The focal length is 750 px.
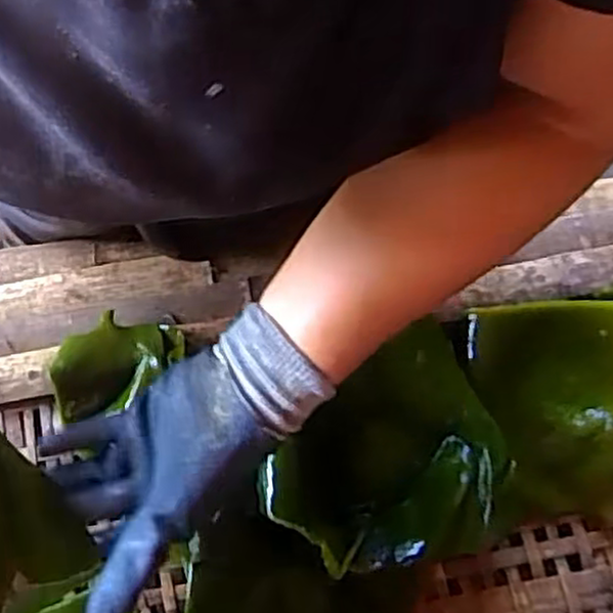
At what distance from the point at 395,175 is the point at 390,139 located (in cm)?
9.3

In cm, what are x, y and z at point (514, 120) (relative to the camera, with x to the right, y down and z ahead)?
(8.8, -8.3, 35.7)

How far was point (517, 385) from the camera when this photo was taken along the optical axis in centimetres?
61.7

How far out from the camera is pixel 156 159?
0.270 m

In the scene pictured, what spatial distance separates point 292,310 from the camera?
1.336ft

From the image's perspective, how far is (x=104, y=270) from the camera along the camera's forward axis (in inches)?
24.76

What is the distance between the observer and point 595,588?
1.989ft

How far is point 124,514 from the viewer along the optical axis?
1.472ft

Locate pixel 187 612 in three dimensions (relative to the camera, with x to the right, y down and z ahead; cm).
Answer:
(-8.8, 21.8, 53.8)

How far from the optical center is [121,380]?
0.556 metres

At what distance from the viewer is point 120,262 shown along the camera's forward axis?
0.637 metres

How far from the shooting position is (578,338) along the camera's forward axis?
629 mm

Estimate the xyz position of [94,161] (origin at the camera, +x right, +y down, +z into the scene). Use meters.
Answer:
(-0.079, -0.054, 0.269)
